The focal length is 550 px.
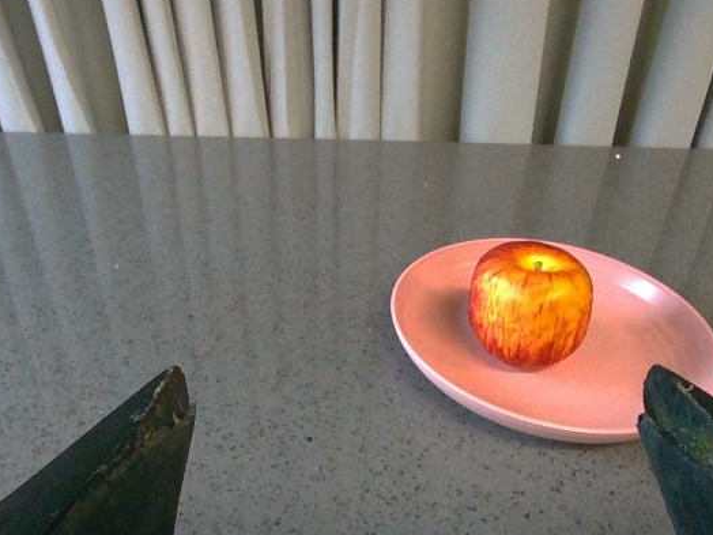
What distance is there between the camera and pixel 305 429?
0.958 feet

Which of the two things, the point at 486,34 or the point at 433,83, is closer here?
the point at 486,34

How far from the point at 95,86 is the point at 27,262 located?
38.8cm

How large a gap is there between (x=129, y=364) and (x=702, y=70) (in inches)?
28.64

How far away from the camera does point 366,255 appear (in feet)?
1.51

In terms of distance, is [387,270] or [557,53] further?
[557,53]

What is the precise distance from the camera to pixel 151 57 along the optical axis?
69.8 centimetres

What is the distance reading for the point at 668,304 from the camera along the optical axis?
0.36 meters

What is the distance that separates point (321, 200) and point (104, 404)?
0.32 m

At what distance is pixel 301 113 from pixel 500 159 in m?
0.27

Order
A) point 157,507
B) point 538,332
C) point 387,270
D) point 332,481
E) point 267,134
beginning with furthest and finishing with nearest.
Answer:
point 267,134 > point 387,270 > point 538,332 > point 332,481 > point 157,507

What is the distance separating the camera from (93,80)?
0.73 meters

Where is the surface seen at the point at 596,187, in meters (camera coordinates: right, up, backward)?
(0.271, 0.091, -0.608)

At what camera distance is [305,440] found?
0.936 feet

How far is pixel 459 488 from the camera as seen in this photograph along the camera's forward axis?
261 mm

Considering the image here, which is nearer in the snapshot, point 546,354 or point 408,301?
point 546,354

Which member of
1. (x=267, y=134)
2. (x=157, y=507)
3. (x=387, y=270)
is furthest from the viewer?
(x=267, y=134)

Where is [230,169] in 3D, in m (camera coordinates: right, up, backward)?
(-0.148, 0.115, -0.637)

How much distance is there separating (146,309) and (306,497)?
19.9cm

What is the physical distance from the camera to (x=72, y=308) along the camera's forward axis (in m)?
0.39

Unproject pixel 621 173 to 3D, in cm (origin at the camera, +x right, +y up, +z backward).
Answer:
(31.8, 11.3, -64.6)

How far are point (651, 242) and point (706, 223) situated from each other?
89 mm

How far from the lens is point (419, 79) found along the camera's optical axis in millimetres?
695
